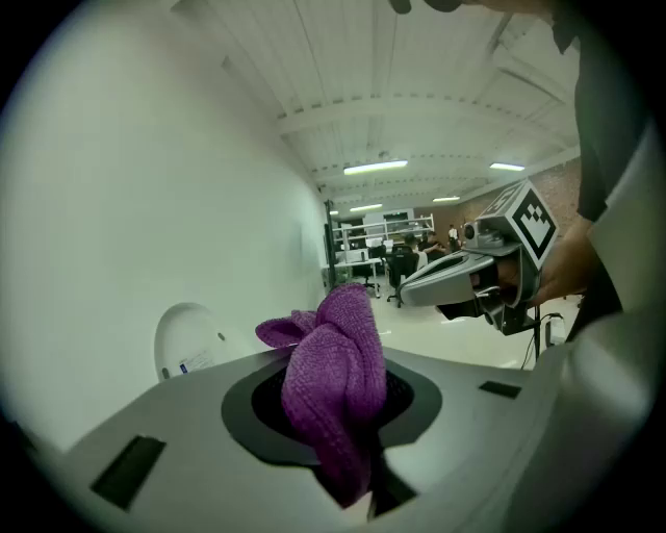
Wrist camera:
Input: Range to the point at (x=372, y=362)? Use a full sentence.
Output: Along the camera's viewing axis, the point at (x=372, y=362) is 0.06 m out.
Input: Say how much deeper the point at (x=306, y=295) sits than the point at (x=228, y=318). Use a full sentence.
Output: The extra depth of the point at (x=306, y=295) over the point at (x=228, y=318) is 1.34 m.
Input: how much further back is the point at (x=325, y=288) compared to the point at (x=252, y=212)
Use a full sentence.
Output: The depth of the point at (x=325, y=288) exceeds that of the point at (x=252, y=212) by 2.07 m.
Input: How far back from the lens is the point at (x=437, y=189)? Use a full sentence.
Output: Along the camera's viewing axis, the point at (x=437, y=189) is 3.76 m out.
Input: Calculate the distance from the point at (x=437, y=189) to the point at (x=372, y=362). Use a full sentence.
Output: The estimated distance from the point at (x=372, y=362) to the point at (x=437, y=189) is 5.20 m.
